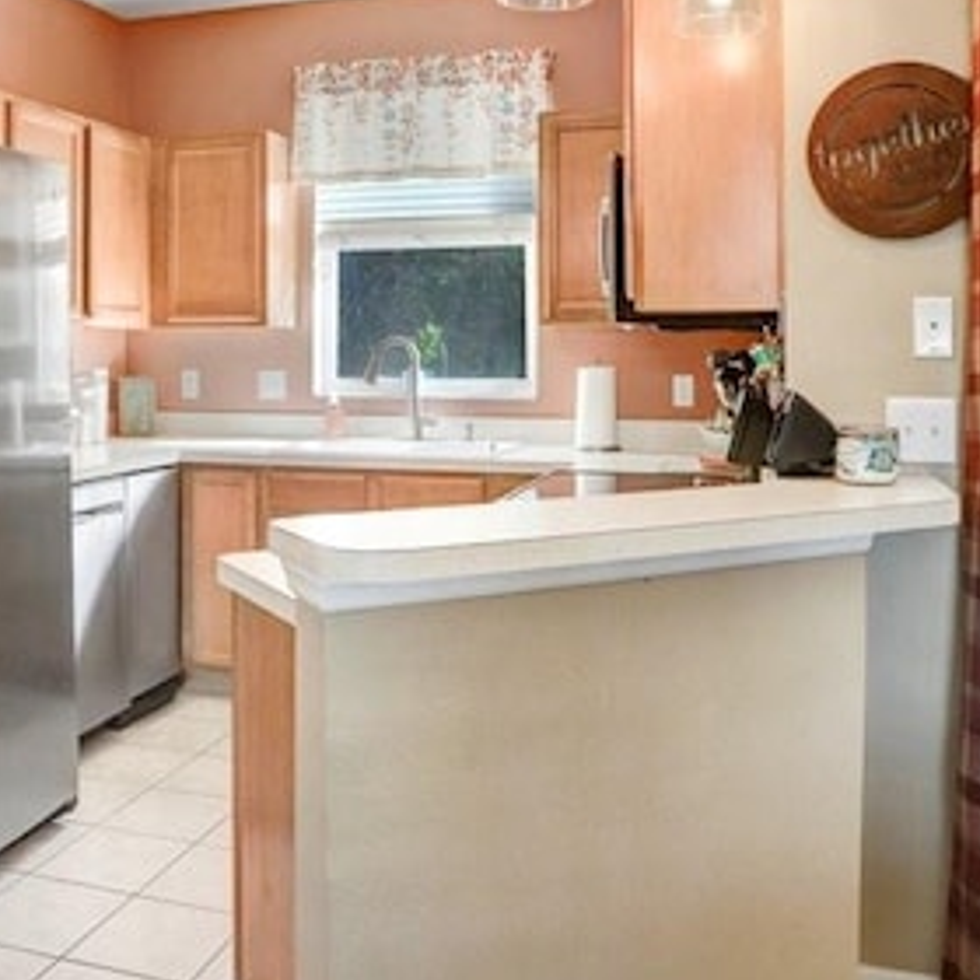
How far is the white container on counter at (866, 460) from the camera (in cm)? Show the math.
Endpoints: (834, 456), (898, 456)
Actual size ≈ 10.6 cm
Size in pixels = 898 - 834 = 64 px
Focal length ≈ 1160 px
Depth = focal length · actual size / size in pixels = 1160 · 10.6 / 64 = 192.1 cm
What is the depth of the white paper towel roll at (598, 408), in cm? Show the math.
Endpoints: (596, 364), (596, 452)
Actual size ≈ 31.0 cm
Size in pixels = 452 - 364 = 88 px
Depth = focal length · actual size / size in pixels = 1160 · 31.0 / 88 = 408.6 cm
